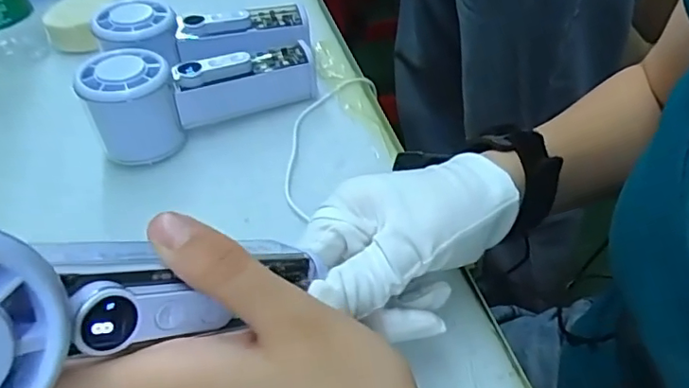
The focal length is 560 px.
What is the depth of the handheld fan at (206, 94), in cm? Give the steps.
Endpoints: (76, 96), (316, 87)
Physical size: about 16.6 cm
Apparent size = sqrt((316 - 76)^2 + (96 - 87)^2) = 240 px
Depth = focal length * physical size / apparent size = 560 * 16.6 / 240 = 38.7 cm
